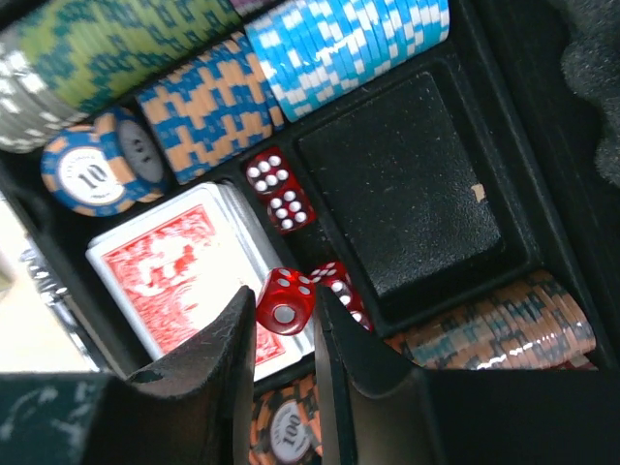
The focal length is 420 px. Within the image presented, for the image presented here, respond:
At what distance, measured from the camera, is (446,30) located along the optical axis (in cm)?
15.1

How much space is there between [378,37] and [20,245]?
20.3cm

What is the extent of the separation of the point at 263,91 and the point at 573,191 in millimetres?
123

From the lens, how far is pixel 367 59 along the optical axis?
150 mm

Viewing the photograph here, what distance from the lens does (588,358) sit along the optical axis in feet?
0.589

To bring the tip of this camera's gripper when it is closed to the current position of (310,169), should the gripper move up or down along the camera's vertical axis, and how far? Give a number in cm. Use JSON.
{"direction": "up", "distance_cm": 5.0}

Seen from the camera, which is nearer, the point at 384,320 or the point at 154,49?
the point at 154,49

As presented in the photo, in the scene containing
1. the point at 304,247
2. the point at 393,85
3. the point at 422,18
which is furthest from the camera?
the point at 304,247

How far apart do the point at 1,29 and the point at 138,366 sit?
0.489 feet

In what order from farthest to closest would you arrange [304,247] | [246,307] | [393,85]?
[304,247] → [393,85] → [246,307]

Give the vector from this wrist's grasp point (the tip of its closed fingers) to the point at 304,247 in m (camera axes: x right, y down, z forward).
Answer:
(0.005, -0.015, 0.046)

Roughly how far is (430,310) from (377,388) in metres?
0.136

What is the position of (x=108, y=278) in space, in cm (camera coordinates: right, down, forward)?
(-9.0, 2.1, 18.4)

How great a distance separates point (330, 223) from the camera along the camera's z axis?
19.0cm

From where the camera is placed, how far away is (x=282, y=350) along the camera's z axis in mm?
191

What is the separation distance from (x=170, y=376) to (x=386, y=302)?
145 millimetres

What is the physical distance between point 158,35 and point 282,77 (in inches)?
1.89

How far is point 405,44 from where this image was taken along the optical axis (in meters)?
0.150

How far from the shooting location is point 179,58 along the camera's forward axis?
0.543 feet

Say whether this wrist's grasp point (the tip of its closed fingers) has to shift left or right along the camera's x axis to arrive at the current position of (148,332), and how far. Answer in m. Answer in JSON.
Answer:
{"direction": "left", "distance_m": 0.067}

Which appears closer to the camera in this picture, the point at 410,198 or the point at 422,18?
the point at 422,18

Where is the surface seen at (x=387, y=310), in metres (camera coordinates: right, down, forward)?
(0.036, 0.037, 0.198)

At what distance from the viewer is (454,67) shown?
16.5cm

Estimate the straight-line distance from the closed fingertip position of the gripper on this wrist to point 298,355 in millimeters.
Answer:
55

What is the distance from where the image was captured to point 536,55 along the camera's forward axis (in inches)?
5.84

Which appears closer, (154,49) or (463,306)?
(154,49)

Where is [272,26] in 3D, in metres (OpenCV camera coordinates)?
(-0.013, -0.072, 0.147)
